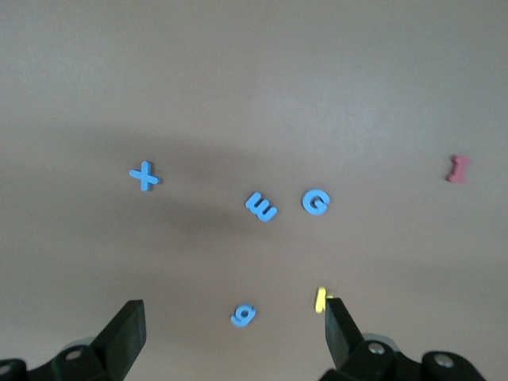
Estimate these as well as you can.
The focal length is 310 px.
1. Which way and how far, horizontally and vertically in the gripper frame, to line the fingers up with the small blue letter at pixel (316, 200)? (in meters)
0.087 meters to the right, 0.024 meters up
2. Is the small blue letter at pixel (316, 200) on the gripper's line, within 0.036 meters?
no
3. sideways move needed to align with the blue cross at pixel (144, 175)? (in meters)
0.127 meters to the left
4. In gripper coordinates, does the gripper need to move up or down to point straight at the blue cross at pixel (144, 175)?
up
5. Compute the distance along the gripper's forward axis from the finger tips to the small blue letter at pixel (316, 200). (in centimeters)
approx. 21.6 centimeters
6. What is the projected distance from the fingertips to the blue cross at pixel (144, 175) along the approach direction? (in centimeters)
approx. 22.9 centimeters
